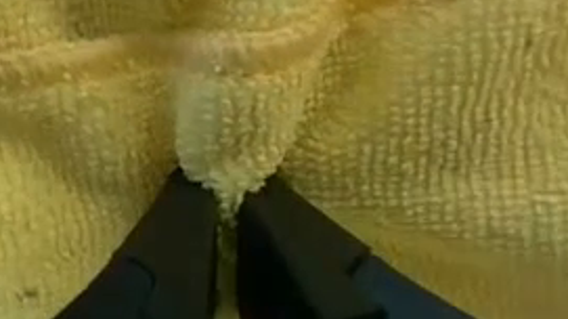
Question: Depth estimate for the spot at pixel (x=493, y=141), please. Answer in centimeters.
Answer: 11.2

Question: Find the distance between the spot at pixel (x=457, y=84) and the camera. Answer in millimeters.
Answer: 109

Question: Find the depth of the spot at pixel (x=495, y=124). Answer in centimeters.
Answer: 11.2

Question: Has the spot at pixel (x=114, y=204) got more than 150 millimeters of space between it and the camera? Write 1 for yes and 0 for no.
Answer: 0

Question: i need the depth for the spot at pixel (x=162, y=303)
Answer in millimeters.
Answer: 64

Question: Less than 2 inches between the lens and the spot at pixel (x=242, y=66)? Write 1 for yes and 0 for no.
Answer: 0

